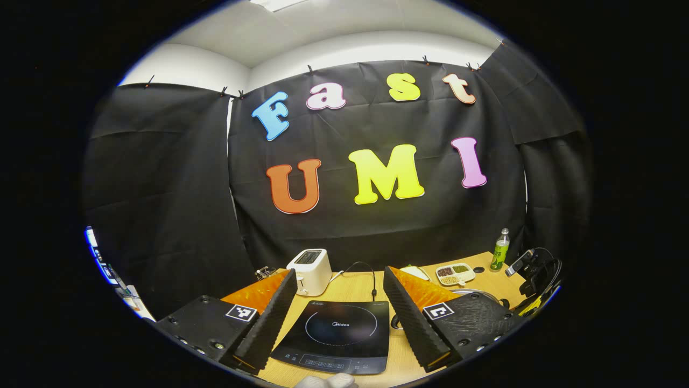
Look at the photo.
Compare pixel (300, 322) with pixel (436, 119): which one is closer to the camera?
=> Looks like pixel (300, 322).
How far back from the lens is pixel (211, 264)? Round it.
=> I'd say 65cm.
Which one is less deep in the scene, pixel (266, 142) or pixel (391, 323)?
=> Going with pixel (391, 323).
What's the straight distance from pixel (211, 264) over to pixel (211, 147)? Round it.
=> 74cm
Depth to pixel (382, 105), please. Round it.
=> Roughly 78cm from the viewpoint.
